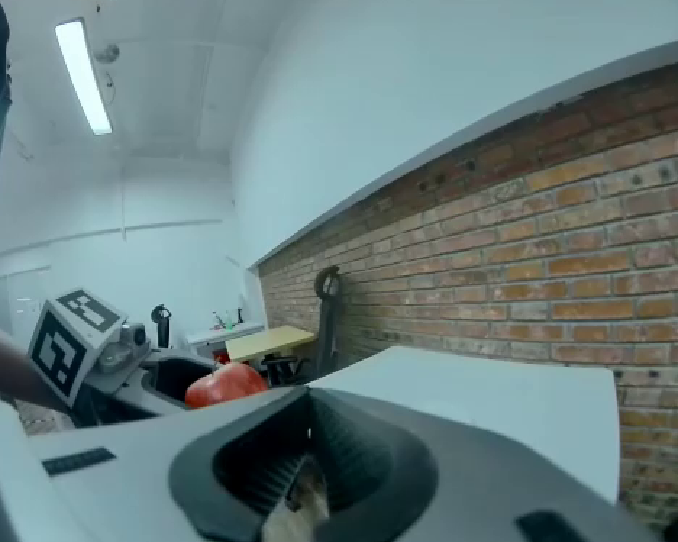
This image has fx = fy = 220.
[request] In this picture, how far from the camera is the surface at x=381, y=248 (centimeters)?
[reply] about 95.4 centimeters
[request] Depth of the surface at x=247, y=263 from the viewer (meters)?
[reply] about 2.365 meters
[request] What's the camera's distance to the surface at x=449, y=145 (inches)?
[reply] about 22.6 inches
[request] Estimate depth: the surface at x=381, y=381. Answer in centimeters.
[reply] about 62.7 centimeters
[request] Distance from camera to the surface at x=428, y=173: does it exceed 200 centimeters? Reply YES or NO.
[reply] NO
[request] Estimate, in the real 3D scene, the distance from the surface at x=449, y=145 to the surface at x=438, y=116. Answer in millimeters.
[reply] about 90 millimeters
